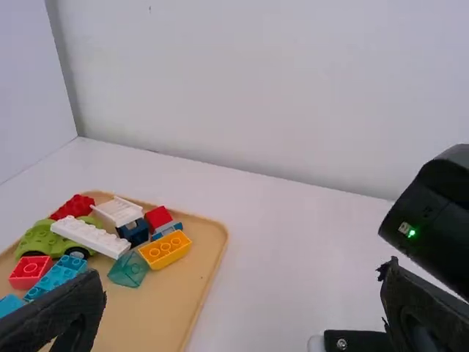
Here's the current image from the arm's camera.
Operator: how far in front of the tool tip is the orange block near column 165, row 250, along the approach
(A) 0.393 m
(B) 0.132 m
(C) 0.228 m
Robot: C
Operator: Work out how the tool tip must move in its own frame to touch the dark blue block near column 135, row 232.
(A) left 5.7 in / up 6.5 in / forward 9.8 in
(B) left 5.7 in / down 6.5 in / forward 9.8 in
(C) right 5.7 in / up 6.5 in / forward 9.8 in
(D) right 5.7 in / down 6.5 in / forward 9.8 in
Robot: B
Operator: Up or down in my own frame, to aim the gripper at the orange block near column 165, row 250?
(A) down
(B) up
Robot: A
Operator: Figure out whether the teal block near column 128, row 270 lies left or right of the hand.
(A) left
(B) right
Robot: A
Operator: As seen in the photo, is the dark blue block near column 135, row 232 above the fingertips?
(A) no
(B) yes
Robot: B
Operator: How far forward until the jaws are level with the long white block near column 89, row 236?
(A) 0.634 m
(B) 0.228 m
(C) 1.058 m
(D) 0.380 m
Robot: B
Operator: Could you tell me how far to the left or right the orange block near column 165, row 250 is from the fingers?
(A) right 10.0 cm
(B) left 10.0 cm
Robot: B
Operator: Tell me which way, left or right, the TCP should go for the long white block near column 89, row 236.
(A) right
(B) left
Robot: B
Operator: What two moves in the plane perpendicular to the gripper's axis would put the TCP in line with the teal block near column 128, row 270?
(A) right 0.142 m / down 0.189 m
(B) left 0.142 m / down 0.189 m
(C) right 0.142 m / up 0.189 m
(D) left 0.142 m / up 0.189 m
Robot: B
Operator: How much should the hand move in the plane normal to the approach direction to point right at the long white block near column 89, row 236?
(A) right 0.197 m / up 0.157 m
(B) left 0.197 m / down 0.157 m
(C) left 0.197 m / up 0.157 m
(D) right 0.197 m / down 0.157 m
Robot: B
